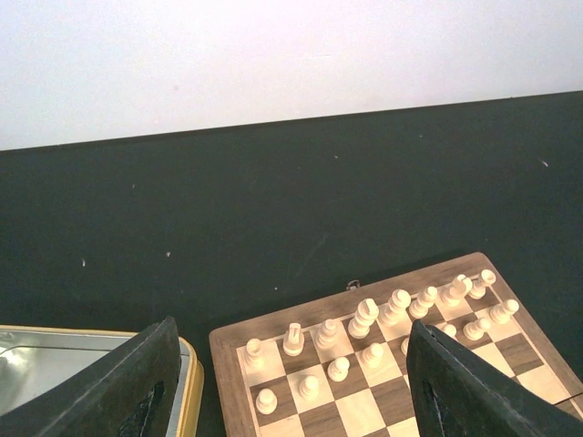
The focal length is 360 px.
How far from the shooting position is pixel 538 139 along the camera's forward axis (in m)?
0.532

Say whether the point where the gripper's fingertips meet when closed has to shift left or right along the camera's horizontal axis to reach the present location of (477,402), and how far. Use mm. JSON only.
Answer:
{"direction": "right", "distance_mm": 31}

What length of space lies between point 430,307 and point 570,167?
0.367m

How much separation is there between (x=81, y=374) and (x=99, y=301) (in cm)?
32.1

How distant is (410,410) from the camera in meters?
0.277

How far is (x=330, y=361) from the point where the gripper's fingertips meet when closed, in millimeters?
219

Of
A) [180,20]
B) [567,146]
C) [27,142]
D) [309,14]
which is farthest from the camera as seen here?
[567,146]

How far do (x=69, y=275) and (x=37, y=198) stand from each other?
126 millimetres

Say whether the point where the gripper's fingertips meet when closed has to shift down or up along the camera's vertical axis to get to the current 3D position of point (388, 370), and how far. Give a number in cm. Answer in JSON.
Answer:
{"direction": "down", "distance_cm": 9.1}

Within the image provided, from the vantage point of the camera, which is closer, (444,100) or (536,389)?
(536,389)

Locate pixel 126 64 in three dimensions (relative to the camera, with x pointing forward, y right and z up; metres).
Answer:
(0.430, -0.203, 0.191)

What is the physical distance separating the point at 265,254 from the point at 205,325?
0.096 meters

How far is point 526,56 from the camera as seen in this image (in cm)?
56.5

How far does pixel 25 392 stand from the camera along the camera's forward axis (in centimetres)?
29.6

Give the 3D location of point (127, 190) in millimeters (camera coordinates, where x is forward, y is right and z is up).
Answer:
(431, -201, 37)

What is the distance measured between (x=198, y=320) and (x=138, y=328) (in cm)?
5.5

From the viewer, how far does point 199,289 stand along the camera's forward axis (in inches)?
14.05

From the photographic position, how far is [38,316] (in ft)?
1.090

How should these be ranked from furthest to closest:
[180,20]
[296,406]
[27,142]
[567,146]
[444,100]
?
1. [444,100]
2. [567,146]
3. [27,142]
4. [180,20]
5. [296,406]

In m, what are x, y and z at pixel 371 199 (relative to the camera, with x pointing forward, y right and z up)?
(0.440, 0.096, 0.026)

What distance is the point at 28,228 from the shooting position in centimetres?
39.1

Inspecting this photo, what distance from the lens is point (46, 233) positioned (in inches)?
15.30

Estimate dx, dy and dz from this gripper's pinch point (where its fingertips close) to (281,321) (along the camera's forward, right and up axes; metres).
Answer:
(0.220, -0.011, -0.056)

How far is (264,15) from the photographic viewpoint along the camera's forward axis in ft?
1.389

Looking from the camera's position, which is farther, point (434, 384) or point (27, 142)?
point (27, 142)

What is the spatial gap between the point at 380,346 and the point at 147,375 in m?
0.237
